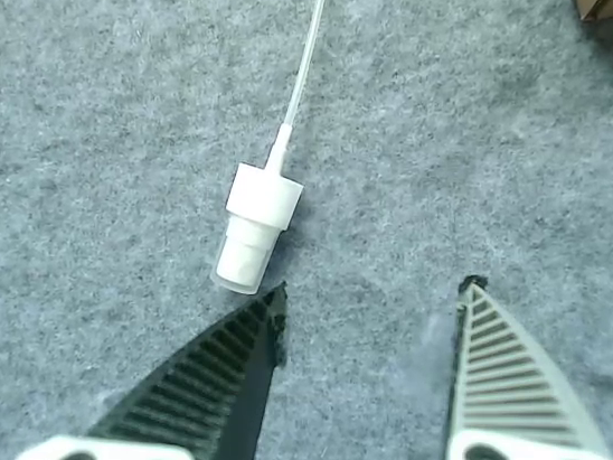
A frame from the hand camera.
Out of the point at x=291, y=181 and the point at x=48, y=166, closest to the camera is the point at x=291, y=181.
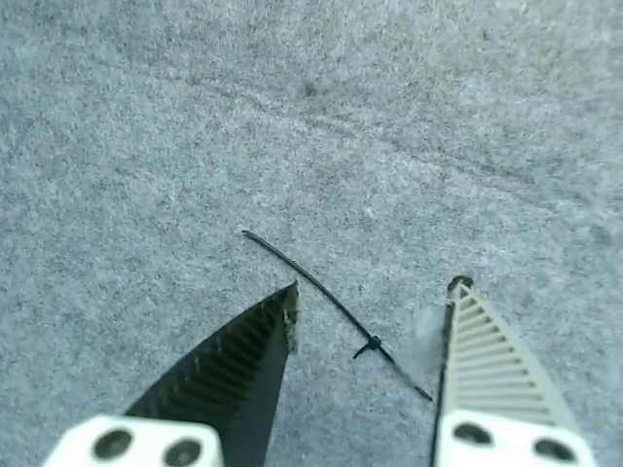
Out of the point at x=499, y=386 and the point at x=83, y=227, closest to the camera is the point at x=499, y=386.
